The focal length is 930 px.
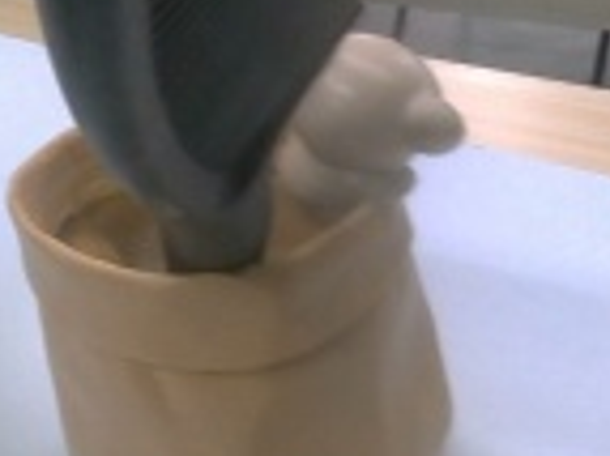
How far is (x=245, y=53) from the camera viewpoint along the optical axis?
0.099m

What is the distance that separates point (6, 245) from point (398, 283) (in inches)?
6.84

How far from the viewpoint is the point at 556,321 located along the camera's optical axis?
0.247 m

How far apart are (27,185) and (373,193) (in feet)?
0.228

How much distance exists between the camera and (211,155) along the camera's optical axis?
10.8cm

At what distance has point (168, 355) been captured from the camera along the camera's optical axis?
157mm

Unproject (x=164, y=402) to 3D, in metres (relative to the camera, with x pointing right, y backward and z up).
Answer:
(-0.025, -0.163, -0.031)

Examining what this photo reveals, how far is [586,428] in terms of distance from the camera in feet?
0.707

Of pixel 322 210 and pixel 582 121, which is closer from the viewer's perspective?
pixel 322 210

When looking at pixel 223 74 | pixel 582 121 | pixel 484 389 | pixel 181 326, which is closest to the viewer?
pixel 223 74

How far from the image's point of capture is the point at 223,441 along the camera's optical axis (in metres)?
0.162

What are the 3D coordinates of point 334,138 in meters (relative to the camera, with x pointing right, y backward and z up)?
(0.005, -0.160, 0.016)

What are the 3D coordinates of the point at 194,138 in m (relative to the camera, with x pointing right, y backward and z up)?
(-0.012, -0.099, 0.010)

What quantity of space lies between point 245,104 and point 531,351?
153 mm

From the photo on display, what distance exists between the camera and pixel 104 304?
0.515 feet

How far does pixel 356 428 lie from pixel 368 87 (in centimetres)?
6.3

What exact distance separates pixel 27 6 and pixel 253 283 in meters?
0.463

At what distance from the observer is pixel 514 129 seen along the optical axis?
1.233ft

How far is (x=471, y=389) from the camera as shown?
230 mm

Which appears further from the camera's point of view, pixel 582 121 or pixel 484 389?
pixel 582 121

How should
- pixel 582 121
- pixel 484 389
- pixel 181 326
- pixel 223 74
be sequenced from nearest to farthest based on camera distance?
pixel 223 74, pixel 181 326, pixel 484 389, pixel 582 121

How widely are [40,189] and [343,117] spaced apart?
66 mm
